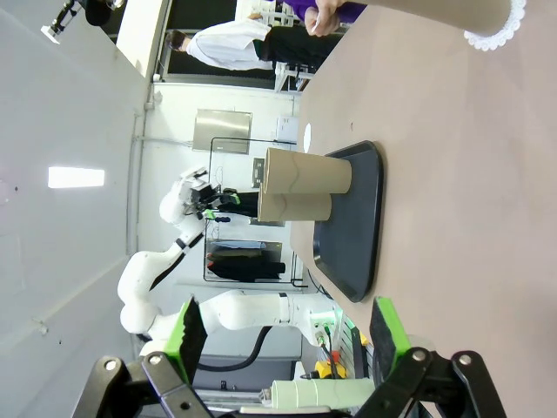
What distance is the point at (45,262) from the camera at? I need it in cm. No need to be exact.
Close to 208 centimeters.
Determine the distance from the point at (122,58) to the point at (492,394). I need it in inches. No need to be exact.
approx 160 inches
